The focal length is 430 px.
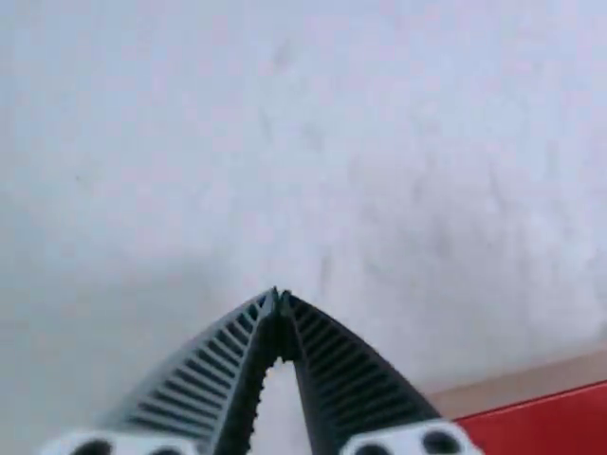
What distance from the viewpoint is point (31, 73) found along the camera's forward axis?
15.4cm

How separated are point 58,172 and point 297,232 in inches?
3.36

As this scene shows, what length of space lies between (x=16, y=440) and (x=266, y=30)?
0.166 m

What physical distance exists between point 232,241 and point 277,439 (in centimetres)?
6.8

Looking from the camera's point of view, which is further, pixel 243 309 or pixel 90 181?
pixel 90 181

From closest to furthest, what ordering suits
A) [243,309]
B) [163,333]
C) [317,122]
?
[243,309] → [163,333] → [317,122]

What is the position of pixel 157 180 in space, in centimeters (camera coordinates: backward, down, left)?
(-15.2, -1.7, 5.2)

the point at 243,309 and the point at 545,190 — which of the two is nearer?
the point at 243,309

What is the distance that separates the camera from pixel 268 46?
0.167m

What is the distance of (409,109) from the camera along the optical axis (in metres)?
0.169

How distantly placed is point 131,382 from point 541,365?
0.143 metres

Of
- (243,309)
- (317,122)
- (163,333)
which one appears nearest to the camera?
(243,309)

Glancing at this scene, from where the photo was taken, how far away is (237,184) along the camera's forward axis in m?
0.156

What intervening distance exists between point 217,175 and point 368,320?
75mm

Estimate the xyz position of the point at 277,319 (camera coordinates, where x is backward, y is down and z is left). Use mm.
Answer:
(-120, 26, 7)

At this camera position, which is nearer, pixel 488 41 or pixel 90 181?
pixel 90 181

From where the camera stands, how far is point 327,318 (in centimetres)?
11.2

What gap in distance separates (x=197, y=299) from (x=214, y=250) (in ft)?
0.057

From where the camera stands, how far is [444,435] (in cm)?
7.6

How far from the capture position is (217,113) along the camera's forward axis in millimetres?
160

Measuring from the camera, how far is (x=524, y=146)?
6.78 inches

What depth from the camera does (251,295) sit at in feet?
0.489

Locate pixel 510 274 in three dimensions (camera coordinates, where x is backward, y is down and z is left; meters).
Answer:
(-0.162, 0.017, -0.078)
